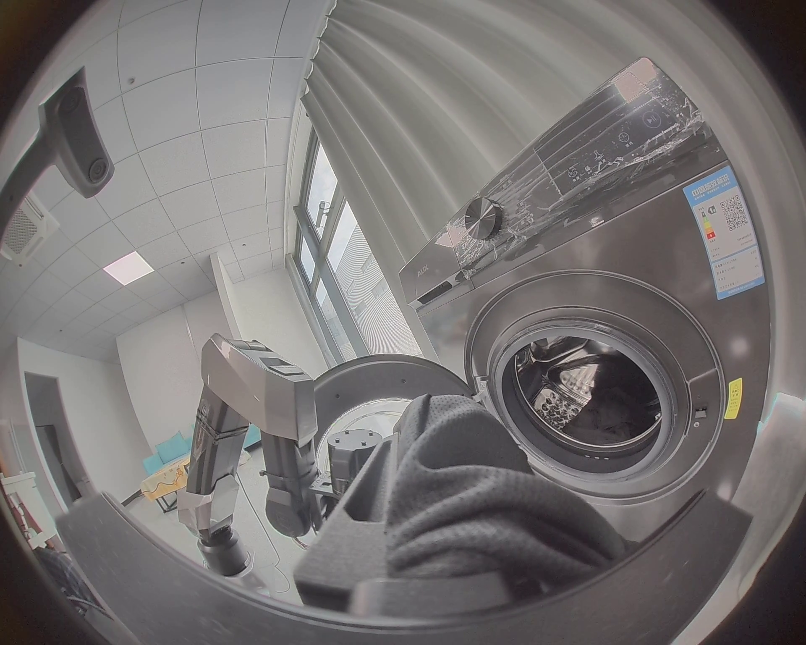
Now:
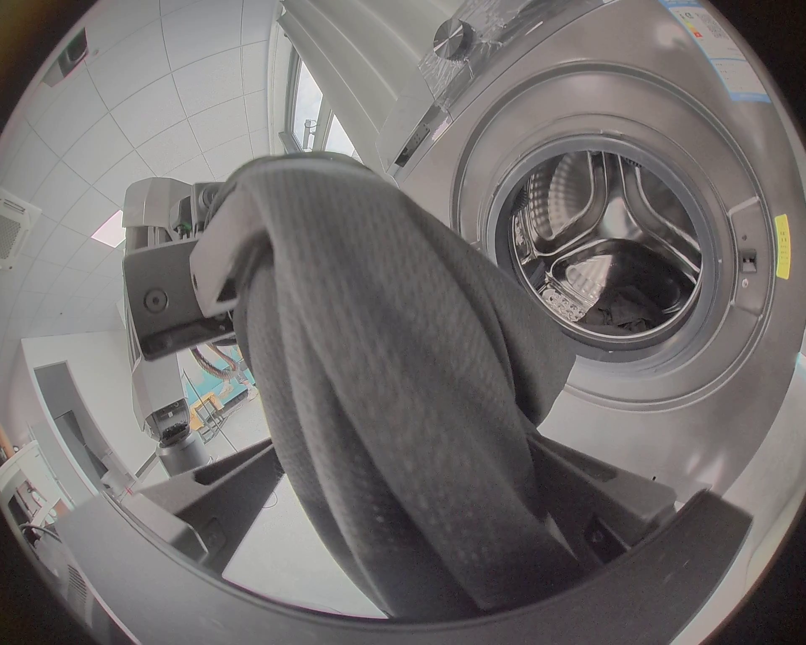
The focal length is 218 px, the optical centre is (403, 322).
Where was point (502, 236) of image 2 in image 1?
[507, 375]
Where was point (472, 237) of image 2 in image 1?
[482, 371]
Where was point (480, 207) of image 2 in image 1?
[492, 354]
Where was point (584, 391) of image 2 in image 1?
[576, 490]
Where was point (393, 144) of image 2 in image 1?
[419, 286]
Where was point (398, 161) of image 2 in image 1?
[421, 300]
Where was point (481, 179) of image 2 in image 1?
[494, 334]
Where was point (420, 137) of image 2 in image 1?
[443, 289]
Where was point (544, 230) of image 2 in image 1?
[542, 344]
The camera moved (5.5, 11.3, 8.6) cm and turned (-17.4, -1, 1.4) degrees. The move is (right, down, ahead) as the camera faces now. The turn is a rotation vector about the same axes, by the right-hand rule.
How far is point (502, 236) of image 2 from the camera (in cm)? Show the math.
In image 1: (507, 375)
Lens distortion: too large to triangulate
Depth ~ 31.9 cm
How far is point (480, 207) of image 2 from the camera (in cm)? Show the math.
In image 1: (492, 354)
Lens distortion: too large to triangulate
Depth ~ 30.1 cm
